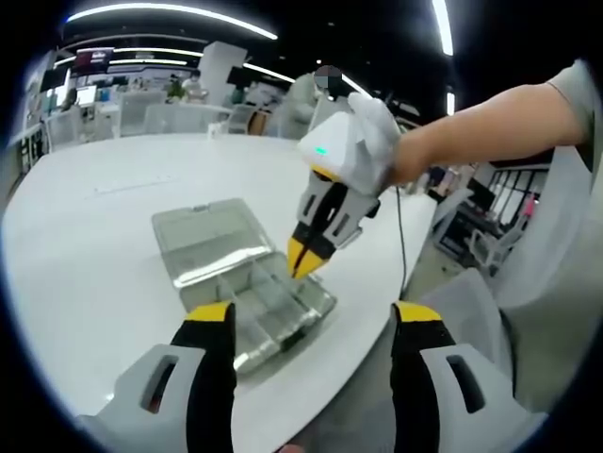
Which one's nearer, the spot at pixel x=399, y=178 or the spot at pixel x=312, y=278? the spot at pixel x=399, y=178
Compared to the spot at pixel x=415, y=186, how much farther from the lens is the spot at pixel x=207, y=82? about 2.0 m
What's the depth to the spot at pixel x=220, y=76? about 3.4 m
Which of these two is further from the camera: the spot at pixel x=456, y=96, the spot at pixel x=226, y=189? the spot at pixel x=456, y=96
